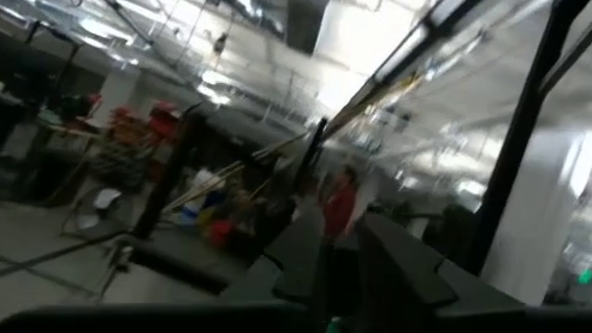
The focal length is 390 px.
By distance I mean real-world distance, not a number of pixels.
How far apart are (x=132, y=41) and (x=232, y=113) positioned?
1.212 metres

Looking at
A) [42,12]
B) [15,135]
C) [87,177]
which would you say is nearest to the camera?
[15,135]

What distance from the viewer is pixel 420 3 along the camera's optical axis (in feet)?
7.342

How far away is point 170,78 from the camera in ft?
13.545

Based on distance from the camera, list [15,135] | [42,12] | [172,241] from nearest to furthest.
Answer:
[172,241] < [15,135] < [42,12]

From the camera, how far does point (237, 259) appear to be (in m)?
1.161

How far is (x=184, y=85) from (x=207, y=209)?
3170 millimetres

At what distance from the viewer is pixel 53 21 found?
3.797 metres

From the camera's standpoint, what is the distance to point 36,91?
10.130 feet

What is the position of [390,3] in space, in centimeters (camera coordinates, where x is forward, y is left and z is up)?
(231.3, -57.3, 99.2)

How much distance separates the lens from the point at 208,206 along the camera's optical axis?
1.269 m

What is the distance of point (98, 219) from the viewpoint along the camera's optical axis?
3.007 metres

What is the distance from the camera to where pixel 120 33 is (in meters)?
3.874

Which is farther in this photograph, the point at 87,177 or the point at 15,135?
the point at 87,177

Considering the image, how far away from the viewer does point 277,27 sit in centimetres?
298.6

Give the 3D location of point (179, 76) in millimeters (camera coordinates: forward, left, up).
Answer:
(4135, 1223, 955)

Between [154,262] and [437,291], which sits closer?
[437,291]

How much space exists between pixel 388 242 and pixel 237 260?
43.85 inches

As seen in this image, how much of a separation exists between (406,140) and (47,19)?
143.97 inches

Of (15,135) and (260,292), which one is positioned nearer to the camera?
(260,292)

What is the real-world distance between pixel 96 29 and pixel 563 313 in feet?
14.715

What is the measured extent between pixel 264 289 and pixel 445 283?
0.030m

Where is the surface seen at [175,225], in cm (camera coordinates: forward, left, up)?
(118.6, 36.2, -17.6)
